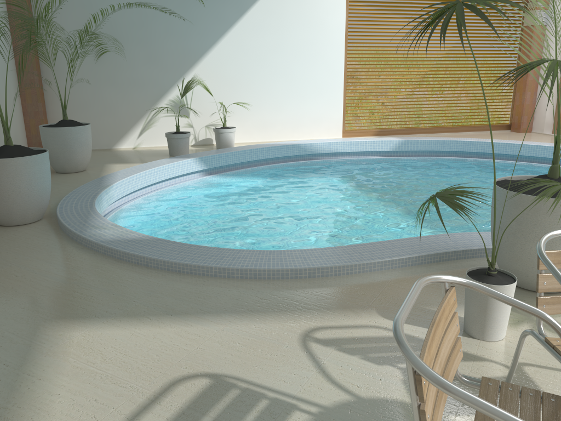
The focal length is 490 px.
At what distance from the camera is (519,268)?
302cm

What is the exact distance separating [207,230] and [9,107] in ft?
13.6

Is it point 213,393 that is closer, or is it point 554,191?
point 213,393

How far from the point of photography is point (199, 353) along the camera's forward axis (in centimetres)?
243

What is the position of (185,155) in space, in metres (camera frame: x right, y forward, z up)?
(-1.48, 7.59, 0.86)

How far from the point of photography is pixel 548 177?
3005 mm

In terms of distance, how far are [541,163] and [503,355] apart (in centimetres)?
720

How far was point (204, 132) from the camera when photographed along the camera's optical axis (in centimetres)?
903

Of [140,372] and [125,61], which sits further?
[125,61]

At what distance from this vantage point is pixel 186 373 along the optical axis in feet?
7.46

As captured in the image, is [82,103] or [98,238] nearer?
[98,238]

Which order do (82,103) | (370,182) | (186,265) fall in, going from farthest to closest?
(82,103)
(370,182)
(186,265)

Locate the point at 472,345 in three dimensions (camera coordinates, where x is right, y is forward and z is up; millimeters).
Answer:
(982, 2485, -691)

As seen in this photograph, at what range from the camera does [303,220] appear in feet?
17.8

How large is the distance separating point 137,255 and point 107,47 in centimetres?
593

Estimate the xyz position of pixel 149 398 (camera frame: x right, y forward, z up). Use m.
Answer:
(-0.57, 2.10, -0.81)

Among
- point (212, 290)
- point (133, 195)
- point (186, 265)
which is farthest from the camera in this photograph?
point (133, 195)

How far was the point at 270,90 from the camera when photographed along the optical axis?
915 cm

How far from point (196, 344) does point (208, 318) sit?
10.6 inches

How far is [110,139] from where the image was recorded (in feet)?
28.3

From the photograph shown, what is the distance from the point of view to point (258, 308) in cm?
288

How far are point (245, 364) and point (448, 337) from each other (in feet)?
3.71

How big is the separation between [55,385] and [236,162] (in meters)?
6.06
